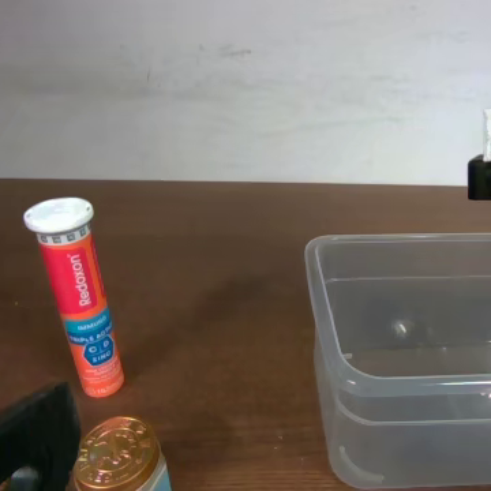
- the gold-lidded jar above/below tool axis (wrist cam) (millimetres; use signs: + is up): -110
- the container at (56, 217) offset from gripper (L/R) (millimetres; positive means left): 129
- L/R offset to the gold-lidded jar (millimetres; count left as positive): 82
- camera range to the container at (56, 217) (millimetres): 238
